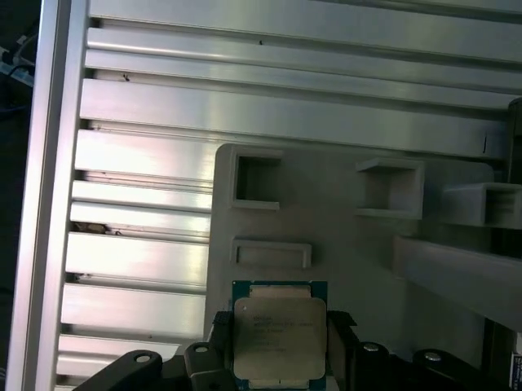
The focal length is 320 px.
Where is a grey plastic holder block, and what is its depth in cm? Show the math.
Location: (492, 205)
Opposite edges: (480, 226), (483, 183)
Span in the image = √((483 − 480)² + (226 − 183)²) = 43 px
Real span ≈ 2.8 cm
Distance from the camera = focal length × real span / span in the image = 320 × 2.8 / 43 = 20.8 cm
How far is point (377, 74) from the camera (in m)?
0.254
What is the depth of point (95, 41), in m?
0.247
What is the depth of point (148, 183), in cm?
24.9
